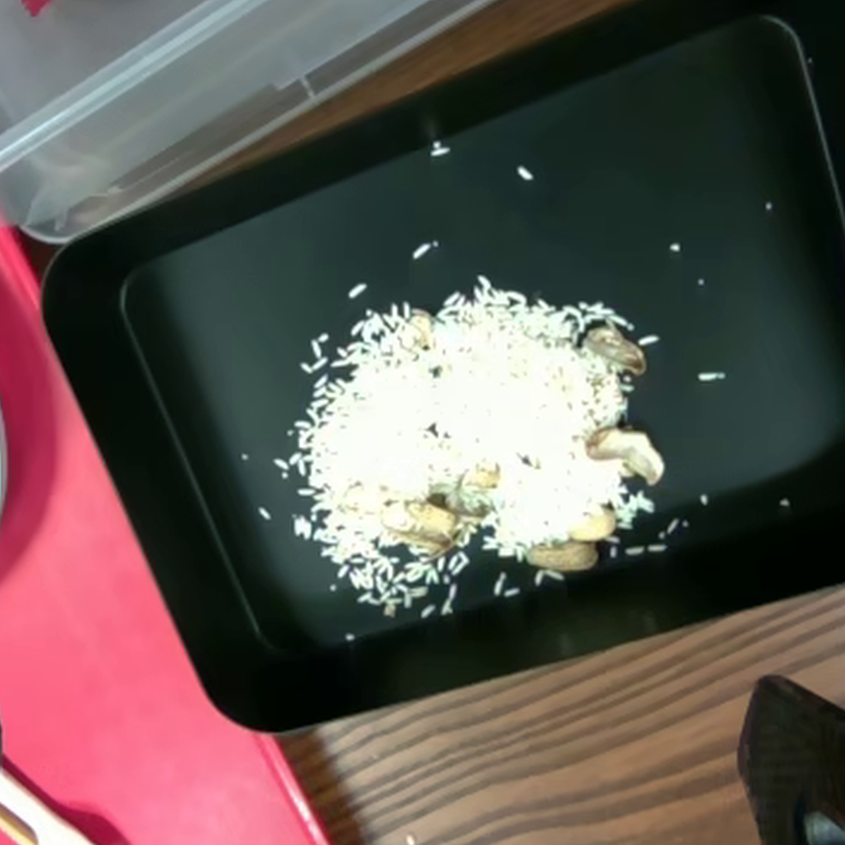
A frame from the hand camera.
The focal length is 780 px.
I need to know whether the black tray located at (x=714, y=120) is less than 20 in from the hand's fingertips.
yes

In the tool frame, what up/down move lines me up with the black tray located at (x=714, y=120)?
up 2.3 in

